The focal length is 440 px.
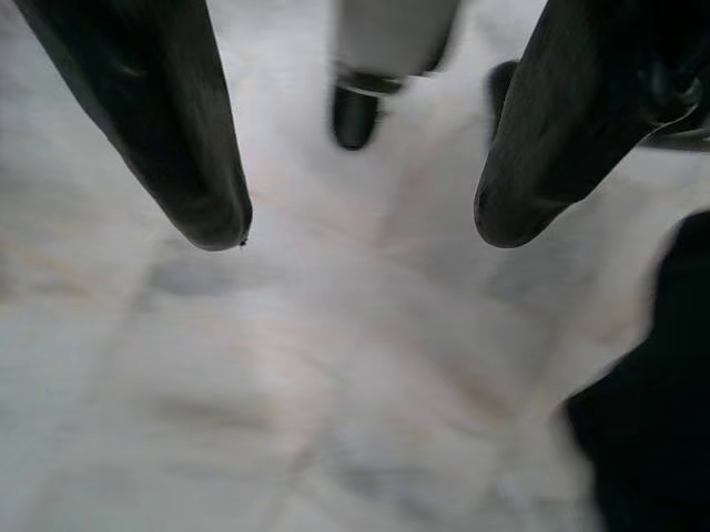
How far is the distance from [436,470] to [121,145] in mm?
733

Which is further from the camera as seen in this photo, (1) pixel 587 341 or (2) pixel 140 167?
(1) pixel 587 341

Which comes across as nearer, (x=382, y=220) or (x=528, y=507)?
(x=382, y=220)

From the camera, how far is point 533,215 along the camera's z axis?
8.7 centimetres

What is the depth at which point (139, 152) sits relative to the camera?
0.065m

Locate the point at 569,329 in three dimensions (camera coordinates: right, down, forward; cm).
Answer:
(34.9, 9.2, 72.2)

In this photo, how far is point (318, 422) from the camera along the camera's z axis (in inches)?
25.17

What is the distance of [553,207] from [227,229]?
64mm

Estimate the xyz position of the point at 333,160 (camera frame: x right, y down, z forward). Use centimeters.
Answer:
(-2.8, -15.2, 60.0)

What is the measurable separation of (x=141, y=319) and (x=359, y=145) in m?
0.377

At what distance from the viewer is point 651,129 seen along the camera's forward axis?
63mm

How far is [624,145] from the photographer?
65 millimetres

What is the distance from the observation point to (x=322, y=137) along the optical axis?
59.2cm

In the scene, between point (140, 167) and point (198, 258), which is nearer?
point (140, 167)

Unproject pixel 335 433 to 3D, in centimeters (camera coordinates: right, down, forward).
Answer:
(-2.7, 23.2, 64.5)

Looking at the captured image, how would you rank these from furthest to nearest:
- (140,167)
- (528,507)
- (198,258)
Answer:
(528,507) → (198,258) → (140,167)

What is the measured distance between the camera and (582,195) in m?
0.076

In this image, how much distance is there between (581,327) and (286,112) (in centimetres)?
56.5

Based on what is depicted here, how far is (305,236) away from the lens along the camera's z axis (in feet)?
1.991

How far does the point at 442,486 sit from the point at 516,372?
0.215 meters

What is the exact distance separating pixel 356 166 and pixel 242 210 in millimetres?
525

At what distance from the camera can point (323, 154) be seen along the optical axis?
597mm

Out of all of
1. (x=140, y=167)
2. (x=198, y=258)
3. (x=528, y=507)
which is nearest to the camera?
(x=140, y=167)
